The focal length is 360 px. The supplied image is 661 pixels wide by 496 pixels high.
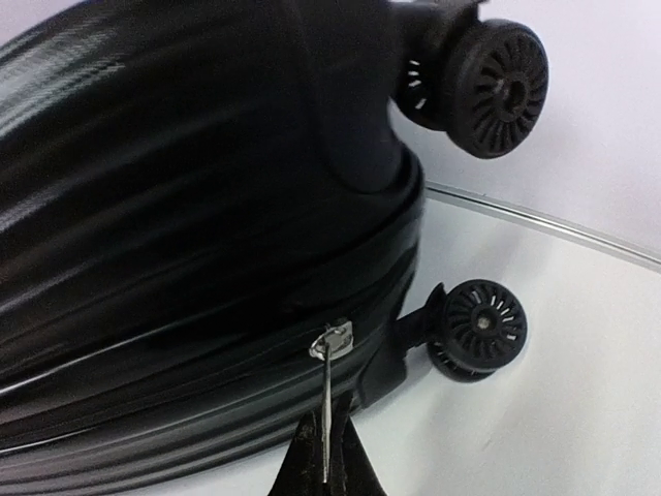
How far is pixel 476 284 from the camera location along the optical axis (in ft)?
0.675

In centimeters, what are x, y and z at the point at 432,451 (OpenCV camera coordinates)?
(5.9, 11.0, 16.7)

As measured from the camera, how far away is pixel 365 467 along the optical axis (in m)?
0.065

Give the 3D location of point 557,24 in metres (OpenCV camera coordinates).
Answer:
(0.180, -0.173, 0.194)

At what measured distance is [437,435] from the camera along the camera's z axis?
0.173 metres

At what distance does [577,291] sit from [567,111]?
147 mm

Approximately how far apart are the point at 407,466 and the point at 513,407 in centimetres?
7.1

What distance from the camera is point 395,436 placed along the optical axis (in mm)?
178

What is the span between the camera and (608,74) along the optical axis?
188 millimetres

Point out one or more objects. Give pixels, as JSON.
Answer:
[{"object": "slider", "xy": [333, 339]}]

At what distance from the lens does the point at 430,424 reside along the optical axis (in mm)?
179

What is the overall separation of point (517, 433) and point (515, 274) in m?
0.129

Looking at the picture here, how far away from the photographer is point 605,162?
8.99 inches

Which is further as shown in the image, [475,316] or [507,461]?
[475,316]

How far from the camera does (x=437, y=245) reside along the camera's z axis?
0.292m

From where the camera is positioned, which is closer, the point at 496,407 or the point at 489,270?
the point at 496,407

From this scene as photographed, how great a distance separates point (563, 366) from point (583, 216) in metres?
0.162

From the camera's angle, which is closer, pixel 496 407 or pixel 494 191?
pixel 496 407
